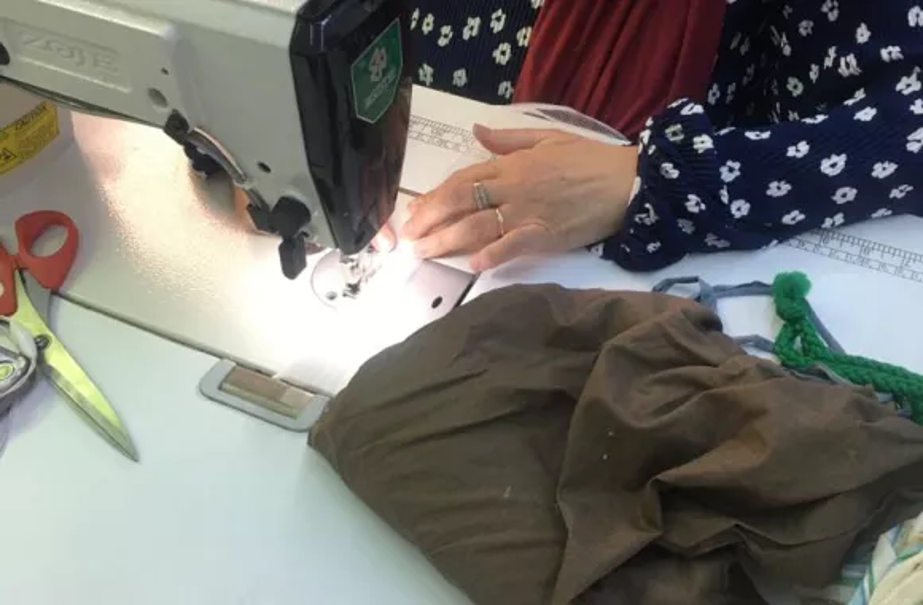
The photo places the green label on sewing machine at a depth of 0.902 m.
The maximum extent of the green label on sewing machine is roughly 0.058 m.
